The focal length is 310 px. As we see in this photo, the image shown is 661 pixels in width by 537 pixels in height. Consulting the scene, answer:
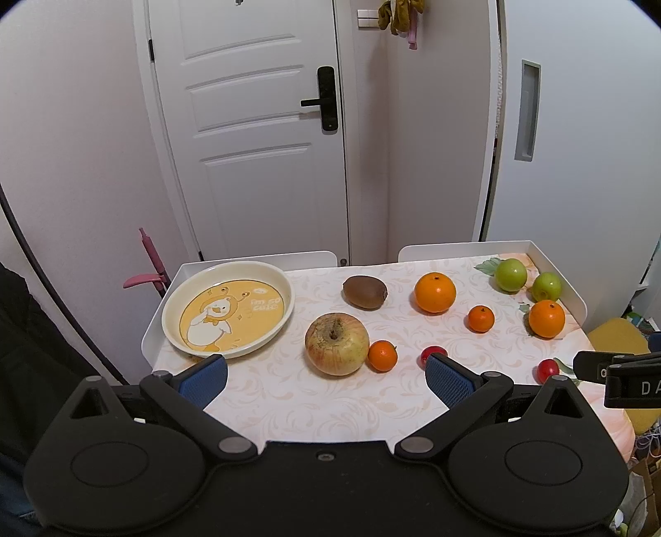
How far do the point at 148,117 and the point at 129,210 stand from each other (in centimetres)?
44.7

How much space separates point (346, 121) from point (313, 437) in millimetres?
1174

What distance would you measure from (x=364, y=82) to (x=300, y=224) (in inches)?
28.14

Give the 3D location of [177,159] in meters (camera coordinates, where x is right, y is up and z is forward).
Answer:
(-0.666, 0.563, 1.172)

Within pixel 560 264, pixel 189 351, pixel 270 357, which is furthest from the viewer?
pixel 560 264

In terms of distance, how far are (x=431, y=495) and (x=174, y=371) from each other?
0.406 meters

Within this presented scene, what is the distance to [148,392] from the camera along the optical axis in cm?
7.8

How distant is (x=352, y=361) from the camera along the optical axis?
0.342 m

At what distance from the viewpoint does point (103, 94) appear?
0.693 meters

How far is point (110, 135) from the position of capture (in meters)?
0.787

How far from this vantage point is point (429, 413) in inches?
12.63

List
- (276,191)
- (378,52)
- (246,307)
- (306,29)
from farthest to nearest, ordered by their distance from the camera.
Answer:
(276,191), (378,52), (306,29), (246,307)

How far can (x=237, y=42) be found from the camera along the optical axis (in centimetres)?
87.4

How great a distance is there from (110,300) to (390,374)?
920 mm

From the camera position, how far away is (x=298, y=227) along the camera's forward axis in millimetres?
1454

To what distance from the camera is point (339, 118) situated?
112.0 cm

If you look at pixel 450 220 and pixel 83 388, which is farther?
pixel 450 220

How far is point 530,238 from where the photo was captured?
59.1cm

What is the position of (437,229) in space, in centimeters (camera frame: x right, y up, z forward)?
(29.8, 15.4, 78.5)

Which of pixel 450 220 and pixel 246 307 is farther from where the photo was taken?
pixel 450 220

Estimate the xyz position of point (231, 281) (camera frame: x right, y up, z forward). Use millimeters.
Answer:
(-163, 9, 506)

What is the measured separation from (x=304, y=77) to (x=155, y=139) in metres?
0.690

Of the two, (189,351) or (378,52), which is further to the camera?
(378,52)
